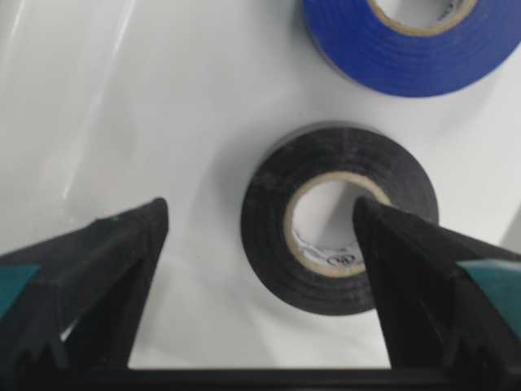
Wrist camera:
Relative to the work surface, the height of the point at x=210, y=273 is zero millimetres.
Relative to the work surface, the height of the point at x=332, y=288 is eighteen millimetres.
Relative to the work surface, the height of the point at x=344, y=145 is nineteen millimetres.
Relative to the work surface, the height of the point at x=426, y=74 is nineteen millimetres.
